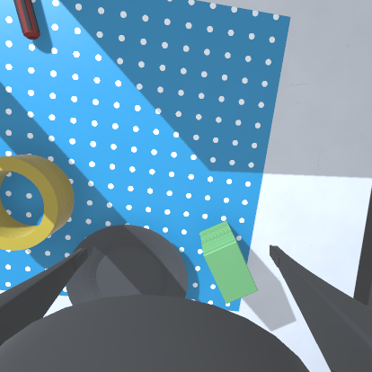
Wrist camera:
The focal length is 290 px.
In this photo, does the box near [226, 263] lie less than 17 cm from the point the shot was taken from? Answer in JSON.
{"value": false}
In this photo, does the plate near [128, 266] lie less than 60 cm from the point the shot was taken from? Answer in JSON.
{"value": true}
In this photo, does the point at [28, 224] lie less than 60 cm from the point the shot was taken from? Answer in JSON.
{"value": true}
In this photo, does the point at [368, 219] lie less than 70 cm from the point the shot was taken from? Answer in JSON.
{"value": true}
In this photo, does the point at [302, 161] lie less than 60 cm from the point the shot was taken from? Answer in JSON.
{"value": true}
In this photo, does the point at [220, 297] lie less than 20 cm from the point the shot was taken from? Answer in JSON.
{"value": false}
